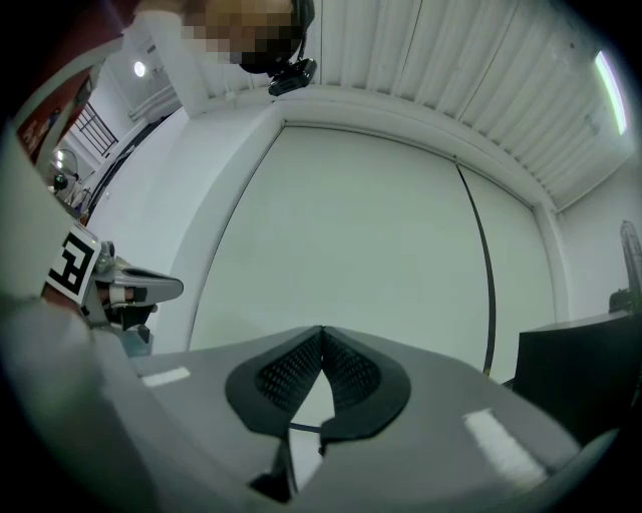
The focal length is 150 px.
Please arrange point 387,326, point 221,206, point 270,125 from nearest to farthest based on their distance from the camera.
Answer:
point 387,326, point 221,206, point 270,125

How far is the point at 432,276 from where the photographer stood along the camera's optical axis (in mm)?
710

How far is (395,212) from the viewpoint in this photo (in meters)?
0.832

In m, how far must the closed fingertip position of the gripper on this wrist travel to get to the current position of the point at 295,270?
0.621

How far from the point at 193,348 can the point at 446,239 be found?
1561 mm

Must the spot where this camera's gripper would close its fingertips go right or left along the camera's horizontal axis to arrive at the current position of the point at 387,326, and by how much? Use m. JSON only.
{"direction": "right", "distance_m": 0.304}

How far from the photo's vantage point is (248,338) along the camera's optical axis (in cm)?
60.4

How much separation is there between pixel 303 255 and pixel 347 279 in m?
0.240

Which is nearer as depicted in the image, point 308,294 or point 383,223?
point 308,294

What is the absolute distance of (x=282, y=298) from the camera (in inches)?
26.39

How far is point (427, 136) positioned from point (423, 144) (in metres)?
0.086

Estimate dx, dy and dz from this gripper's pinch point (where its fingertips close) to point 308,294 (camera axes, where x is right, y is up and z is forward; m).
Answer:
(-0.061, -0.123, 0.572)

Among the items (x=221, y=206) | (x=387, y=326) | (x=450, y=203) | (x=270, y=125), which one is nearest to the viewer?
(x=387, y=326)

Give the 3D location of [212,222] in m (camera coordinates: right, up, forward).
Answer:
(-0.600, 0.177, 0.704)

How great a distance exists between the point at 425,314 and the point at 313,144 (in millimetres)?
1365

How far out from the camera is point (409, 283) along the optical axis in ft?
2.290

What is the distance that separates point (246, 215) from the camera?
81.3 cm

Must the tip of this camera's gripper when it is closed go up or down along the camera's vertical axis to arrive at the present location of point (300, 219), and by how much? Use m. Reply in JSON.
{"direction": "up", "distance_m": 0.247}

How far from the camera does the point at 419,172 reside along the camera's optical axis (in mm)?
971

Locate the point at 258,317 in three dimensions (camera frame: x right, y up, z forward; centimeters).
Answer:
(-29.9, -28.3, 63.9)

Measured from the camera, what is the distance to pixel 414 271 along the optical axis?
718mm

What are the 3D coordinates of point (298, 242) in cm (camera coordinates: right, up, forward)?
(-12.6, 6.4, 75.9)

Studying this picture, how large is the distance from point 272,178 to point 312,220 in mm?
436

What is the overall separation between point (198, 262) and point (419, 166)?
163.7 cm

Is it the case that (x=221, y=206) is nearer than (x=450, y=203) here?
Yes

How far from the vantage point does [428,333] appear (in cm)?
61.6

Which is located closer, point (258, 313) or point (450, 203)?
point (258, 313)
